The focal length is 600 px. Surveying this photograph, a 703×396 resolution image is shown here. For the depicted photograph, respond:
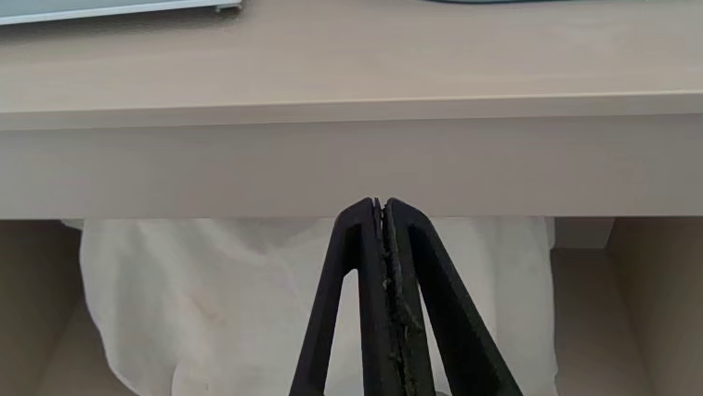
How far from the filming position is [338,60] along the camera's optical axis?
40.8 cm

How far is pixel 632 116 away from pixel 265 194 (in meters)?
0.24

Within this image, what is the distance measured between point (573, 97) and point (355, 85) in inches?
5.10

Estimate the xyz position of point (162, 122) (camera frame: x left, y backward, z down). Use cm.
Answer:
(12.0, -38.6, -4.8)

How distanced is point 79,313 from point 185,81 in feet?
2.05

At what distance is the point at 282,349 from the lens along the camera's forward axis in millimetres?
679

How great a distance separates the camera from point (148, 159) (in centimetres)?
41.1

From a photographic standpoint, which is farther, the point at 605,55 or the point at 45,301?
the point at 45,301

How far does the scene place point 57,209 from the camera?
1.482 ft

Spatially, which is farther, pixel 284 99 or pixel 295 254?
pixel 295 254

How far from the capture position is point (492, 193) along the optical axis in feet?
1.38

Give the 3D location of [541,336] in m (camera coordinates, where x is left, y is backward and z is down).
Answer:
(-0.224, -0.706, 0.163)

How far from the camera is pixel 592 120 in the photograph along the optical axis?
0.38 m

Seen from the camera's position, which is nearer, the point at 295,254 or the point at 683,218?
the point at 295,254

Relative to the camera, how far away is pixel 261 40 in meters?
0.43

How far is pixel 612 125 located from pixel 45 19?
1.337 feet

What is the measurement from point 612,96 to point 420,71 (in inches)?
4.51

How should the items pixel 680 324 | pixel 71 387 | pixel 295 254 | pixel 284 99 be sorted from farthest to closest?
pixel 71 387, pixel 680 324, pixel 295 254, pixel 284 99

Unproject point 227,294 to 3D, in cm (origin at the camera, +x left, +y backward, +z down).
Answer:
(13.5, -64.8, 10.4)

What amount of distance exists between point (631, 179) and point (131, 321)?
539mm

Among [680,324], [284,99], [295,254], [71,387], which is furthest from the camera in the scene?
[71,387]

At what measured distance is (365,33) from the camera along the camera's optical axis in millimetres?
433

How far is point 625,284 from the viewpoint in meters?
0.85
